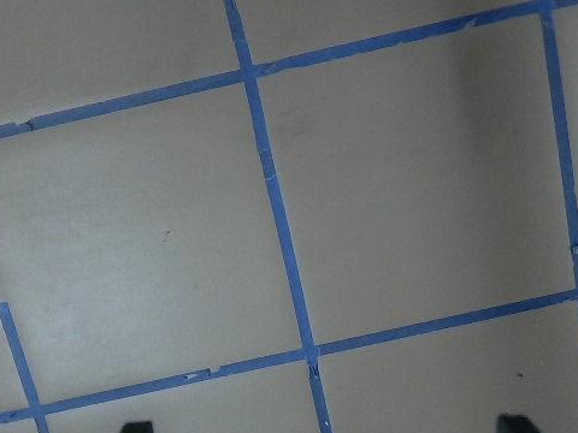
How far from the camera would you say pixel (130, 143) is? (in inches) About 17.7 in.
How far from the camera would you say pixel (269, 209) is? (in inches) About 18.2 in.
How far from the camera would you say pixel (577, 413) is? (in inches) About 19.6 in.
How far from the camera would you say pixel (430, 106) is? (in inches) About 17.7 in.
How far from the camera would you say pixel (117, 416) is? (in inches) About 19.3 in.
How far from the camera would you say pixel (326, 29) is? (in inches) About 17.3 in.
